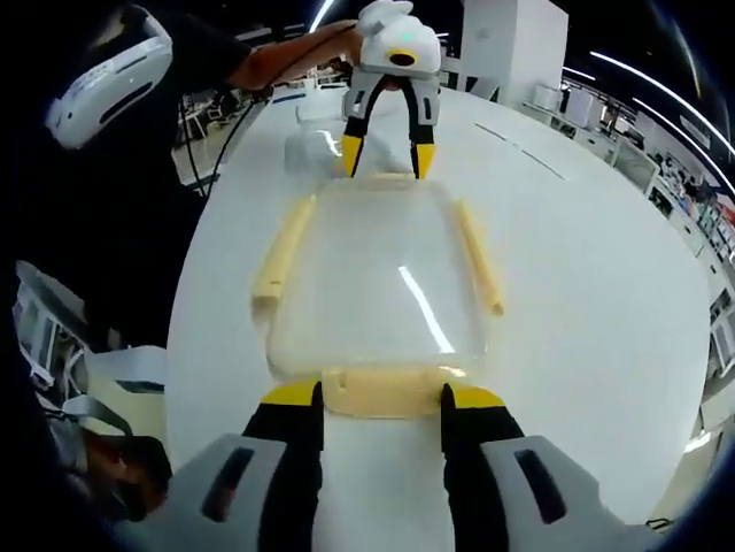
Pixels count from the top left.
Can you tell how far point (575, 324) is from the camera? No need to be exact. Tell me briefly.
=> Looks like 0.14 m.
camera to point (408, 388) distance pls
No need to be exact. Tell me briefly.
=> The depth is 0.11 m.
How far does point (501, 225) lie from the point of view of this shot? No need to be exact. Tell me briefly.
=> I'd say 0.22 m.
